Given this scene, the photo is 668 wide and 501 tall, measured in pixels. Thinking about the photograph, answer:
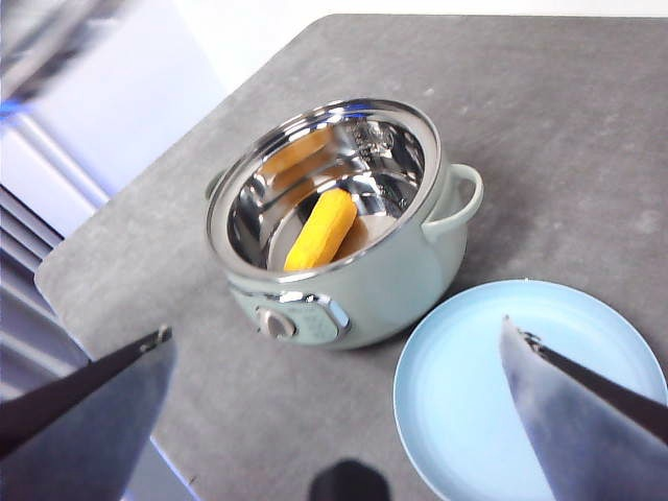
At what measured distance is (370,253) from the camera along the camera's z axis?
0.368 metres

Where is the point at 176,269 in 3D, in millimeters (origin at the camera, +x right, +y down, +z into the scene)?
(-229, 29, 654)

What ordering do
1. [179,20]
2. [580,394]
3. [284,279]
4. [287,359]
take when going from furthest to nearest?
[179,20], [287,359], [284,279], [580,394]

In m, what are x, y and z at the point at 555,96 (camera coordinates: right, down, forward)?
(0.270, -0.193, 0.598)

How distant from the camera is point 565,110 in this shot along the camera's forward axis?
0.577 m

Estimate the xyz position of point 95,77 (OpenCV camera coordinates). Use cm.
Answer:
(-68.9, -47.8, 132.0)

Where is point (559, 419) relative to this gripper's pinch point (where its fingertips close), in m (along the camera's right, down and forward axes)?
(0.047, 0.011, -0.032)

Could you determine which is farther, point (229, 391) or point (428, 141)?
point (229, 391)

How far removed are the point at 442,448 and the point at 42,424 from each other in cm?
35.0

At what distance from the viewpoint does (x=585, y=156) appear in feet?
1.707

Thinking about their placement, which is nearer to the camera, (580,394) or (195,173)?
(580,394)

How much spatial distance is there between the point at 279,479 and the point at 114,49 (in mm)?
1320

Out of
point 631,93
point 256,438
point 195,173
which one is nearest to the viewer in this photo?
point 256,438

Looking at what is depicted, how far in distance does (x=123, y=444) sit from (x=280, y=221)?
1.467 feet

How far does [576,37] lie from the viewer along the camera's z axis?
0.660m

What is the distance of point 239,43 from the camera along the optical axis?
1333 mm

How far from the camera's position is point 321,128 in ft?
1.695

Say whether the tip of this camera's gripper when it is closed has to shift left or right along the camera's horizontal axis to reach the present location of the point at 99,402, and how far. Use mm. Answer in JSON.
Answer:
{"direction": "left", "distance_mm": 46}

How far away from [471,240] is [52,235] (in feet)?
4.361

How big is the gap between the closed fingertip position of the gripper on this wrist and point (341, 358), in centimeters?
34.7

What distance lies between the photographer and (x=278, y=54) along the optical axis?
99.2 cm

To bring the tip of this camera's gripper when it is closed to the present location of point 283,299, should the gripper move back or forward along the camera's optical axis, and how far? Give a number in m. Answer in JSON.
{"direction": "forward", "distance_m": 0.262}

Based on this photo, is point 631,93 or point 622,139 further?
point 631,93

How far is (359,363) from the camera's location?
459 mm

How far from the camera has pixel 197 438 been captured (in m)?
0.470

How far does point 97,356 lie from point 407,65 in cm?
63.2

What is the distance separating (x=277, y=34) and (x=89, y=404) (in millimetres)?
1258
